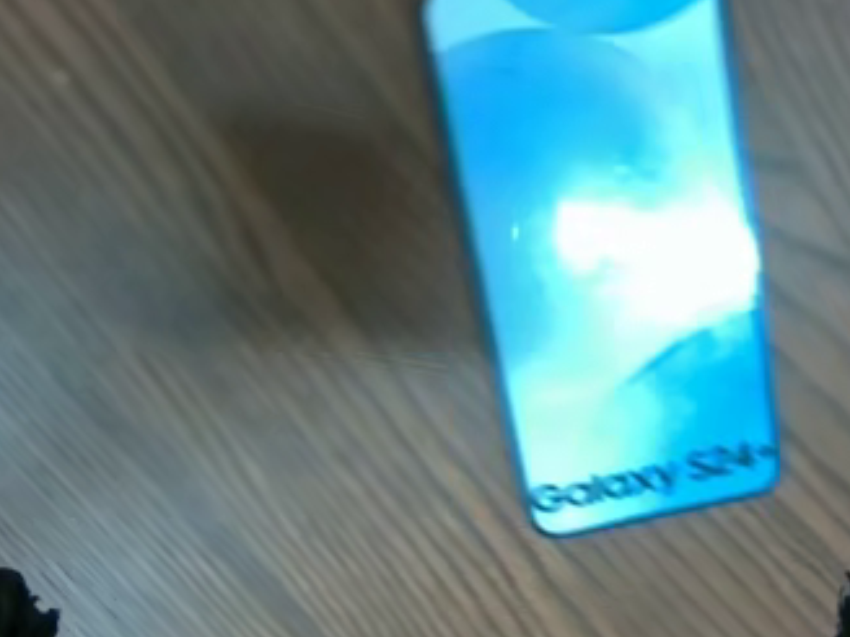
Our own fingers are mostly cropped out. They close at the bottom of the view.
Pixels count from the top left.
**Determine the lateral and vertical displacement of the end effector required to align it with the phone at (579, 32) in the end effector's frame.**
32 mm to the right, 45 mm up

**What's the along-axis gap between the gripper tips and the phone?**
150 mm

